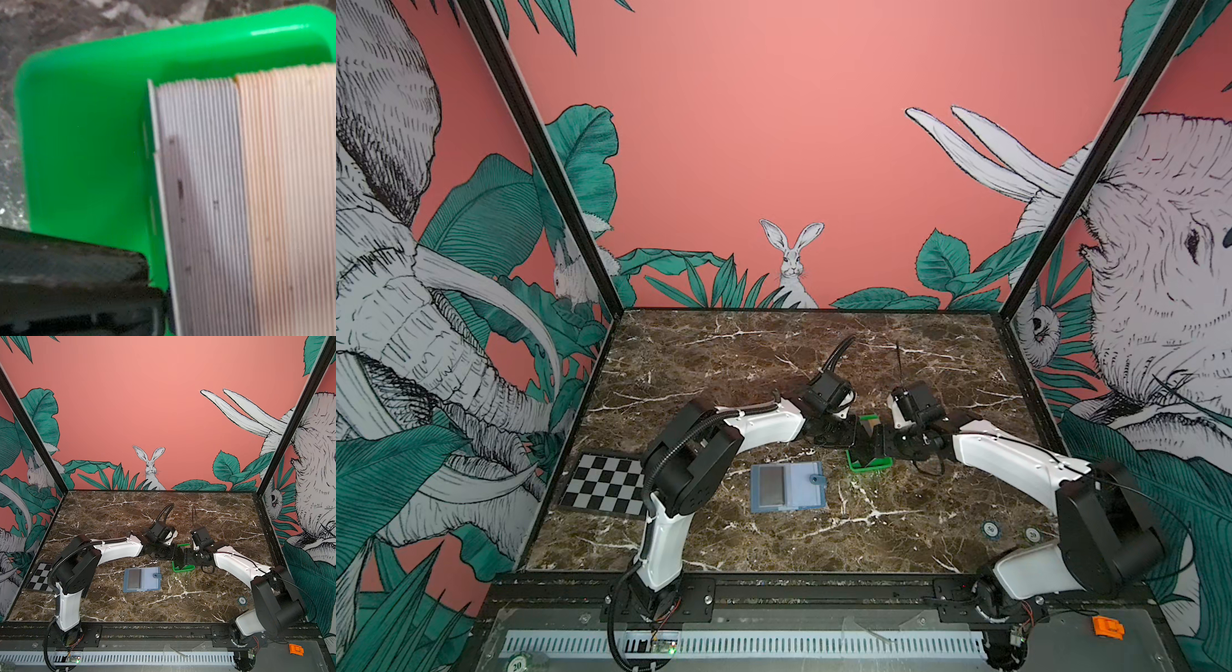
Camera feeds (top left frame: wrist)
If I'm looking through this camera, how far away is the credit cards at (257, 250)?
about 97 millimetres
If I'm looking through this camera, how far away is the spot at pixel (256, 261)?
about 97 millimetres
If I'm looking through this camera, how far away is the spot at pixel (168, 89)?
about 107 millimetres
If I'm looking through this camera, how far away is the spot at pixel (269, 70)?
about 100 millimetres
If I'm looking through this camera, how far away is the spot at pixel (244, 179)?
about 97 millimetres
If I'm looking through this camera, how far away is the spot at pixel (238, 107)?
about 97 millimetres
